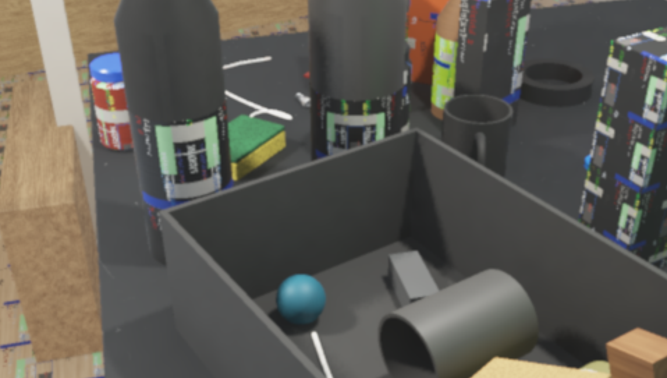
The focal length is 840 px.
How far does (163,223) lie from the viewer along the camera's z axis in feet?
2.16

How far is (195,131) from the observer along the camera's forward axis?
729 millimetres

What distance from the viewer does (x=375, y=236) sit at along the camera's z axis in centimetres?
80.8

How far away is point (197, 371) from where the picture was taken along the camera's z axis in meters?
0.67

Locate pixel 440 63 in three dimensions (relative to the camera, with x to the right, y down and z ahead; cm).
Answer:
(13.2, -15.4, 104.2)

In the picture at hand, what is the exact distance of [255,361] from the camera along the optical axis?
0.58 metres

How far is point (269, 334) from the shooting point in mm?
538

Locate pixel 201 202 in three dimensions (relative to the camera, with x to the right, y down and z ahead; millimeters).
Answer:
(-107, 11, 673)

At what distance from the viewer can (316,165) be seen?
0.73 metres

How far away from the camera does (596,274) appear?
63.4 cm
